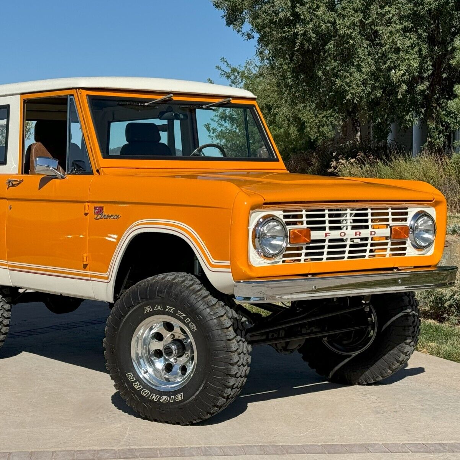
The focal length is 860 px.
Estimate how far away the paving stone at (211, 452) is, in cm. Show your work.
Edges: (199, 455), (225, 454)
Real size ≈ 14.7 cm
Apparent size = sqrt((225 - 199)^2 + (455 - 454)^2) = 26 px
Depth = focal length * real size / apparent size = 860 * 14.7 / 26 = 486.2 cm
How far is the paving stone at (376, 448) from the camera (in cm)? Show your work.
Edges: (366, 448), (386, 448)
Real size ≈ 11.5 cm
Apparent size = 386 - 366 = 20 px
Depth = focal length * real size / apparent size = 860 * 11.5 / 20 = 494.5 cm
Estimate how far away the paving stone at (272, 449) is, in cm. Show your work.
Edges: (257, 453), (285, 453)
Real size ≈ 15.9 cm
Apparent size = 285 - 257 = 28 px
Depth = focal length * real size / apparent size = 860 * 15.9 / 28 = 488.4 cm
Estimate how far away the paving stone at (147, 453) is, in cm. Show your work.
Edges: (138, 453), (159, 453)
Real size ≈ 11.9 cm
Apparent size = 159 - 138 = 21 px
Depth = focal length * real size / apparent size = 860 * 11.9 / 21 = 487.3 cm
